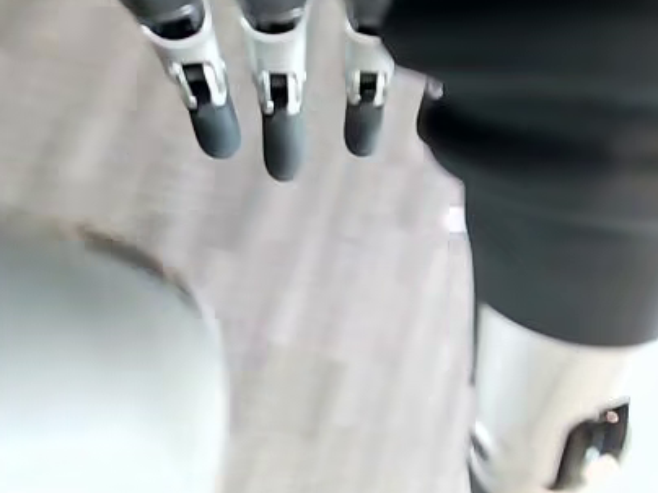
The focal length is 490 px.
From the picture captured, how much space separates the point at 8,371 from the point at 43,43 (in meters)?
0.61

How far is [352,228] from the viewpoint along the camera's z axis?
0.81 metres

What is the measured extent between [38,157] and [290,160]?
51.2 centimetres

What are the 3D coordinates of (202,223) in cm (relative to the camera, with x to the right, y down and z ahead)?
(-17.5, -3.3, 68.4)

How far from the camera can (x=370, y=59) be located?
150mm

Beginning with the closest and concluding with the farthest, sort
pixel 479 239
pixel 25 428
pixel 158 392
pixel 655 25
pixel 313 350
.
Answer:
pixel 655 25 → pixel 479 239 → pixel 25 428 → pixel 158 392 → pixel 313 350

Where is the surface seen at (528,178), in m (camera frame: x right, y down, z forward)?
(0.024, -0.008, 0.060)

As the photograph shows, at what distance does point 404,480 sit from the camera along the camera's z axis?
865mm

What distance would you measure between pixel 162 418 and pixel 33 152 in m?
0.56

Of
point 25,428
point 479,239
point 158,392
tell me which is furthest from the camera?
point 158,392

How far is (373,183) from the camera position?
2.708ft

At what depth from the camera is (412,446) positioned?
87.1cm

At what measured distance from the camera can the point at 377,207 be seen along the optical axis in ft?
2.72

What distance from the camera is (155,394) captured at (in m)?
0.13

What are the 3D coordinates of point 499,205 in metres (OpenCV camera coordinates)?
(0.023, -0.006, 0.066)

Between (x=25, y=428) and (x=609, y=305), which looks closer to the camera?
(x=609, y=305)

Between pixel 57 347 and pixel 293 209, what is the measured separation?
2.144ft

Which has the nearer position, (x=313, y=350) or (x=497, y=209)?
(x=497, y=209)

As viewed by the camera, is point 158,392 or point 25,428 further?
point 158,392

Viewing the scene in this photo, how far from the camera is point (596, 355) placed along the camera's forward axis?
66 mm

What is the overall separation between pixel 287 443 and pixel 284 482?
6.0 cm

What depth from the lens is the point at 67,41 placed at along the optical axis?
0.60 m
